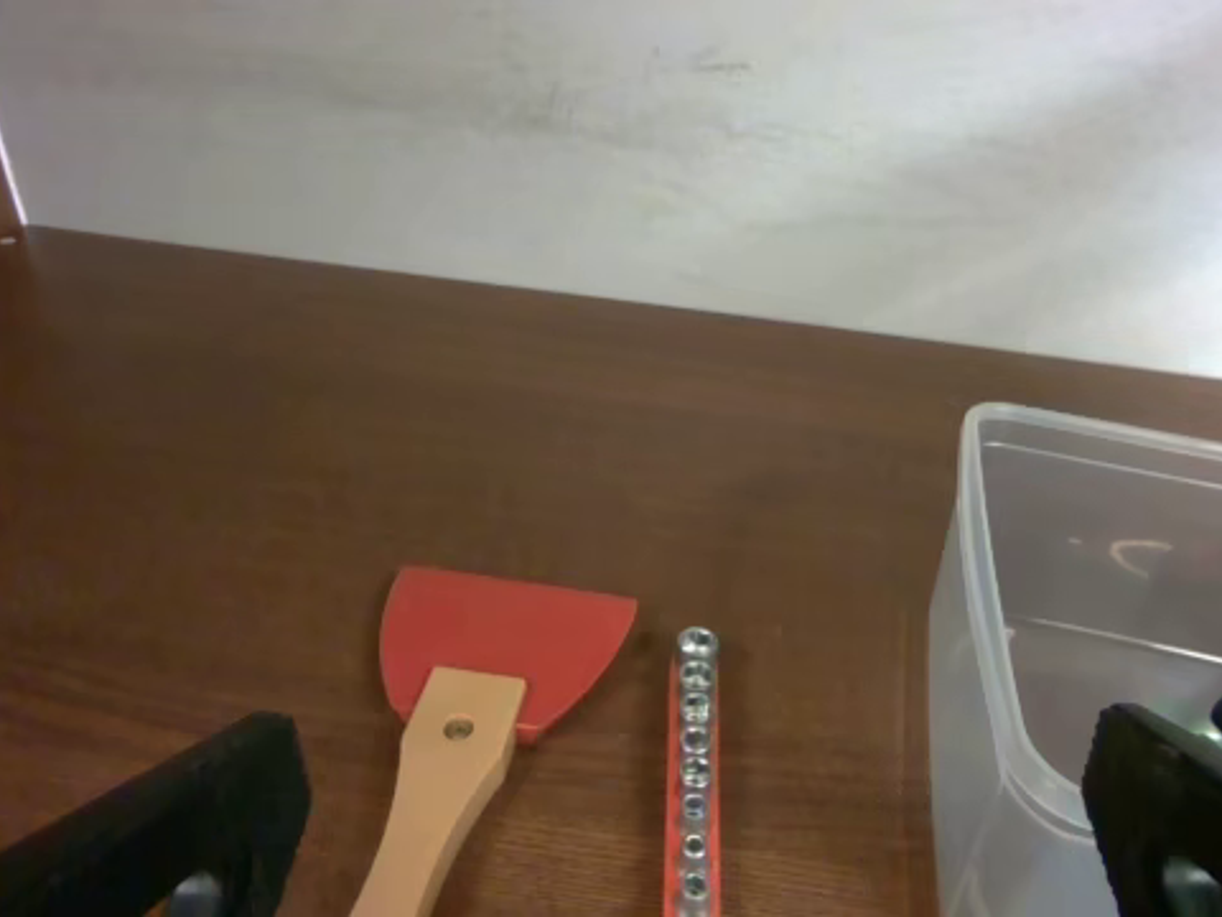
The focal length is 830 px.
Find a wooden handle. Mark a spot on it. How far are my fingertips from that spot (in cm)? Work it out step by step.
Where the fingertips would meet: at (693, 753), depth: about 9.5 cm
Wooden handle: at (459, 729), depth: about 27.6 cm
Forward = object depth - fingertip depth = 27.6 - 9.5 = 18.1 cm
Right of the fingertips: about -8.0 cm
Down from the fingertips: about 5.6 cm
Distance = sqrt(forward^2 + right^2 + down^2) = sqrt(18.1^2 + (-8.0)^2 + 5.6^2) = 20.6 cm
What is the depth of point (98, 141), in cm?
59.0
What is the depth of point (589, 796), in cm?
27.5
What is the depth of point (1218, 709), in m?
0.32
